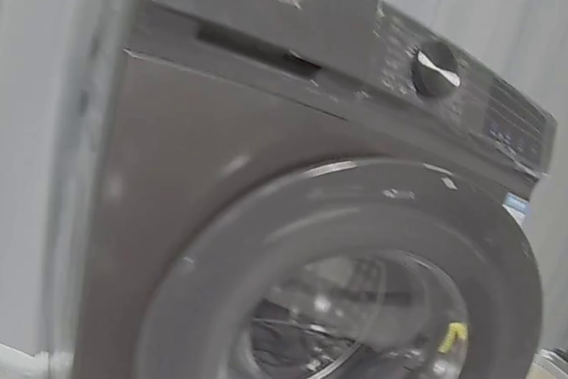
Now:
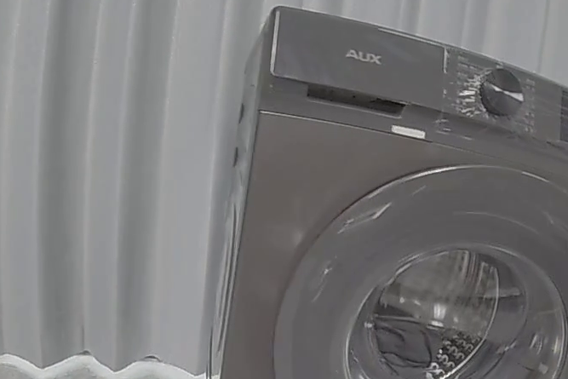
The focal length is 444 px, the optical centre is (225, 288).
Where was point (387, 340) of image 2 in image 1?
[261, 337]
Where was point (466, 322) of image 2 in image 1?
[348, 316]
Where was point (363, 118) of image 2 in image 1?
[267, 79]
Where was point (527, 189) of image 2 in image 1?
[458, 192]
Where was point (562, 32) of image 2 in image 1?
[457, 7]
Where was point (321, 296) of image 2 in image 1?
[196, 308]
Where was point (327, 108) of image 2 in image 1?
[223, 58]
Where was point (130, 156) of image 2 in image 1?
out of view
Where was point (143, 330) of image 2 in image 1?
out of view
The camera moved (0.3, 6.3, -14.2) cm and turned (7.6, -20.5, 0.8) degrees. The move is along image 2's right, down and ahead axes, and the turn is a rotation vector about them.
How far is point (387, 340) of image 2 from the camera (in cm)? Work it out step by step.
Same point in image 1: (261, 337)
Lens distortion: too large to triangulate
Depth ≈ 73.9 cm
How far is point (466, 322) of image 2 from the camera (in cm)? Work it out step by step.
Same point in image 1: (348, 316)
Lens distortion: too large to triangulate
Depth ≈ 67.9 cm
